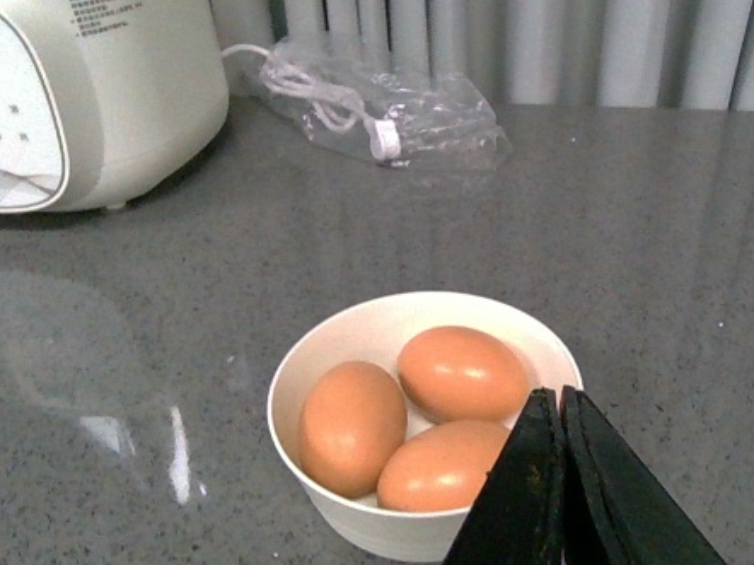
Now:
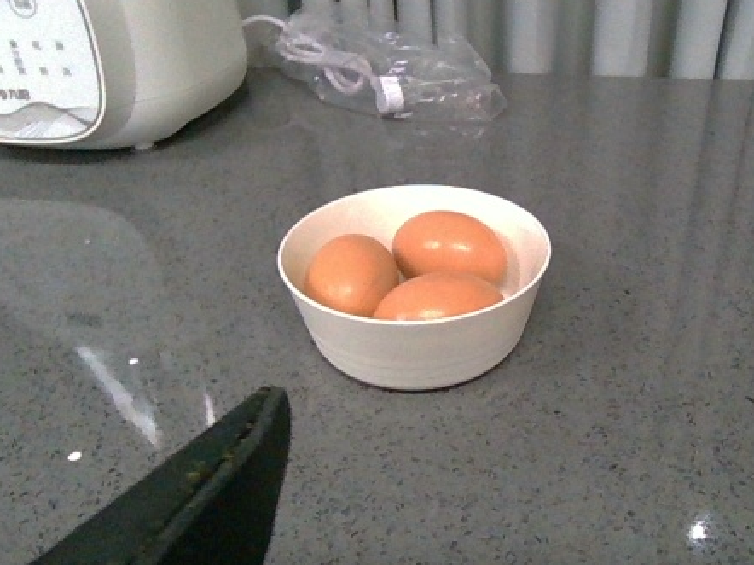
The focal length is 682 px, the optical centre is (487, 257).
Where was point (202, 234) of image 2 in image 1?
[180, 329]
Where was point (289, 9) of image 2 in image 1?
[273, 34]
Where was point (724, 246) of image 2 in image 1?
out of view
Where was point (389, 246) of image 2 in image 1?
[393, 370]
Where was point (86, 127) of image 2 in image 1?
[48, 195]
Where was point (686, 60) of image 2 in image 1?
[701, 87]
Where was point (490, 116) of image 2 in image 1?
[494, 164]
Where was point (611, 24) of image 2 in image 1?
[620, 50]
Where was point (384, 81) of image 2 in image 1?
[380, 126]
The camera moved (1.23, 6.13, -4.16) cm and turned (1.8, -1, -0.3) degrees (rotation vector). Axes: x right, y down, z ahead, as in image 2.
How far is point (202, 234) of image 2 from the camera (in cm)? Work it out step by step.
Same point in image 1: (180, 329)
Lens distortion: small
With the camera's turn undone = (180, 329) rotated by (-1.8, 1, 0.3) degrees = (193, 349)
Disparity in y = 349 − 234 = 115 px
Pixels from centre = 349 − 257 = 92 px
Depth = (focal length × move down − pixels from centre × move ahead) ÷ disparity = (682 × 6.13 − 92 × (-4.16)) ÷ 115 = (4180.66 − (-382.72)) ÷ 115 = 4563.38 ÷ 115 = 39.7 cm
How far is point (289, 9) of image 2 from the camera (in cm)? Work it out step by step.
Same point in image 1: (273, 34)
Lens distortion: small
With the camera's turn undone = (273, 34) rotated by (-1.8, 1, 0.3) degrees = (289, 58)
Disparity in y = 58 − 9 = 49 px
Pixels from centre = 58 − 257 = -199 px
Depth = (focal length × move down − pixels from centre × move ahead) ÷ disparity = (682 × 6.13 − (-199) × (-4.16)) ÷ 49 = (4180.66 − 827.84) ÷ 49 = 3352.82 ÷ 49 = 68.4 cm
